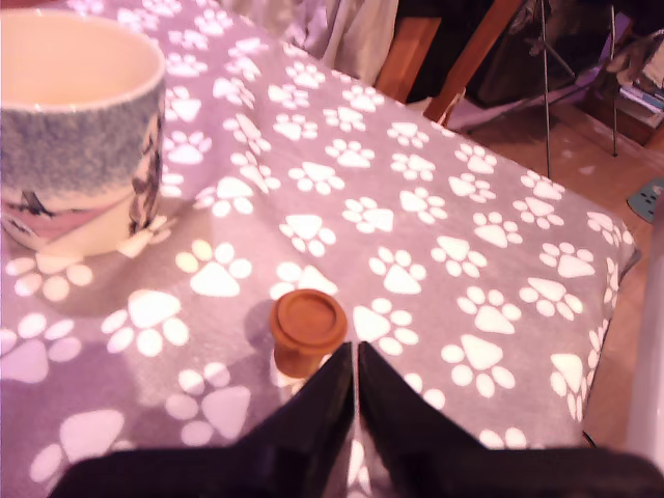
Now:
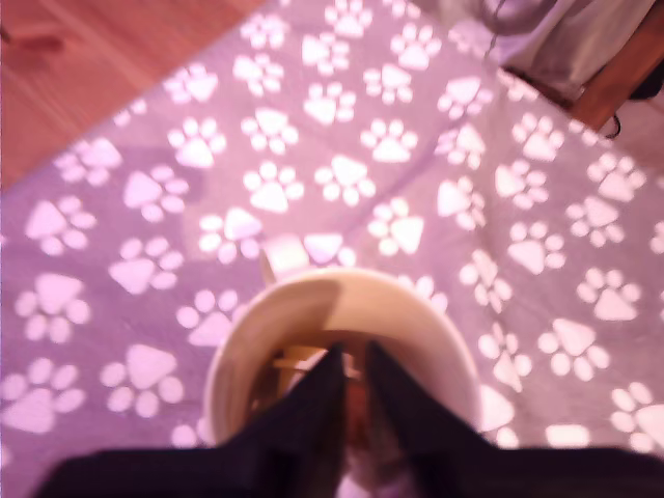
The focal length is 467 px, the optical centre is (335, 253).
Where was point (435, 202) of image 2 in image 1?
[211, 90]
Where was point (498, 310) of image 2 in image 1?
[257, 152]
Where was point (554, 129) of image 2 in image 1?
[318, 71]
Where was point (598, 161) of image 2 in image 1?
[350, 89]
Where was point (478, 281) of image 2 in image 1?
[238, 129]
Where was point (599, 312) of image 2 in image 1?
[340, 161]
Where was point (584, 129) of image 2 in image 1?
[341, 74]
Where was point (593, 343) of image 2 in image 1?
[333, 175]
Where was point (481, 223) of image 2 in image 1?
[250, 106]
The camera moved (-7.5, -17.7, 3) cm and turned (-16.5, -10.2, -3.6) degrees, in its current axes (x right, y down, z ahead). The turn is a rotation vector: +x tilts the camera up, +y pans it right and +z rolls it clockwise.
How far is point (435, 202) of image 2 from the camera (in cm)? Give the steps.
In image 1: (211, 90)
Lens distortion: small
With the camera's turn undone = (211, 90) rotated by (16.5, 10.2, 3.6) degrees = (301, -81)
Shift in y = -81 − 202 = -283 px
Pixels from centre = -81 − 253 = -334 px
Depth = (focal length × move down − pixels from centre × move ahead) ÷ shift = (467 × (-17.7) − (-334) × 3) ÷ (-283) = (-8265.9 − (-1002)) ÷ (-283) = -7263.9 ÷ (-283) = 25.7 cm
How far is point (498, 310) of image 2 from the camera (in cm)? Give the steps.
In image 1: (257, 152)
Lens distortion: small
With the camera's turn undone = (257, 152) rotated by (16.5, 10.2, 3.6) degrees = (349, -3)
Shift in y = -3 − 310 = -313 px
Pixels from centre = -3 − 253 = -256 px
Depth = (focal length × move down − pixels from centre × move ahead) ÷ shift = (467 × (-17.7) − (-256) × 3) ÷ (-313) = (-8265.9 − (-768)) ÷ (-313) = -7497.9 ÷ (-313) = 24.0 cm
